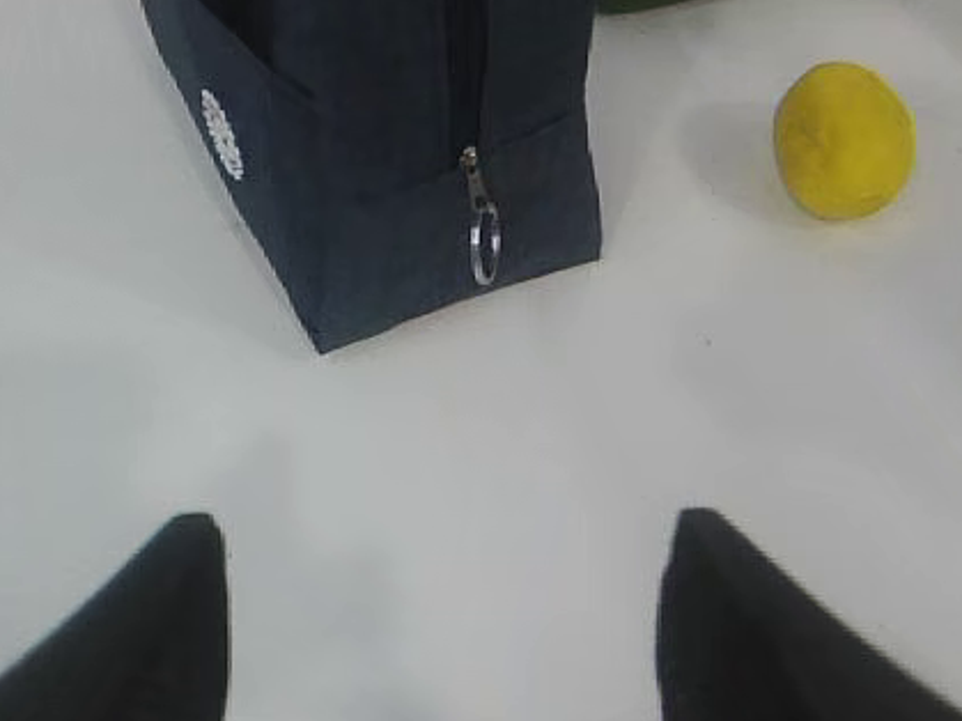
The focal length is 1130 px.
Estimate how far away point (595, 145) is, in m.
0.472
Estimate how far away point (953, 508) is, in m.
0.368
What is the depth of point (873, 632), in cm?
34.3
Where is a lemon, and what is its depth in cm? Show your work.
Position in the image: (846, 138)
Opposite edges: (844, 63), (844, 221)
Span in the image = 221 − 63 = 158 px
Physical span ≈ 6.2 cm
Distance = focal length × physical span ÷ span in the image = 1130 × 6.2 ÷ 158 = 44.3 cm
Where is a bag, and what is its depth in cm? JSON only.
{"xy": [354, 35], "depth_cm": 30.5}
